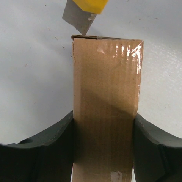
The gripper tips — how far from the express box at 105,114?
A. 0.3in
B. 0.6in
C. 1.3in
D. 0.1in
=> C. 1.3in
